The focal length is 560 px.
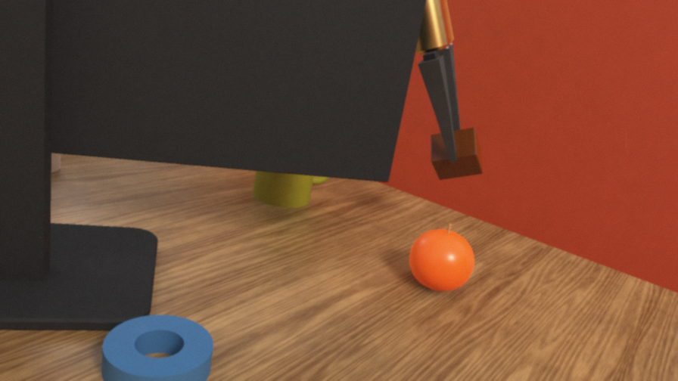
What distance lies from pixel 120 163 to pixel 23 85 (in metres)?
0.385

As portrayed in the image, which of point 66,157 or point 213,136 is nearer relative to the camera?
point 213,136

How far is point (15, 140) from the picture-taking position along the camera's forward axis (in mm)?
403

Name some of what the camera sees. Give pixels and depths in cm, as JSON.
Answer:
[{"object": "block", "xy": [463, 152], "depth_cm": 59.0}]

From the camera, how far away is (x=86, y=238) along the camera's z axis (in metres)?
0.523

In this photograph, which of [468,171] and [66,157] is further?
[66,157]

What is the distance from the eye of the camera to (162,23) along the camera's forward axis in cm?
42.4

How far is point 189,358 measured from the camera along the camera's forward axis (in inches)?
14.55

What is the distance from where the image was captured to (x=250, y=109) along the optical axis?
463 millimetres

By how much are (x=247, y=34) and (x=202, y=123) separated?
0.080 meters

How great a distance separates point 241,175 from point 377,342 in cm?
41.7

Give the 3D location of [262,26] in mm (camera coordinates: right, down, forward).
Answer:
(-60, -129, 443)

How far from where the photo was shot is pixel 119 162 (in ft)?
2.534

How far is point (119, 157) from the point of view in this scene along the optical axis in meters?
0.451

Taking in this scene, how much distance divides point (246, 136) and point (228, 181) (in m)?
0.316

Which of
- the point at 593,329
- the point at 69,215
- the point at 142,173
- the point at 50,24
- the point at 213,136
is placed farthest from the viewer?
the point at 142,173

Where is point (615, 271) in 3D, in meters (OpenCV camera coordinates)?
(0.345, 0.101, 0.704)

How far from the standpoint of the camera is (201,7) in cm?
42.7
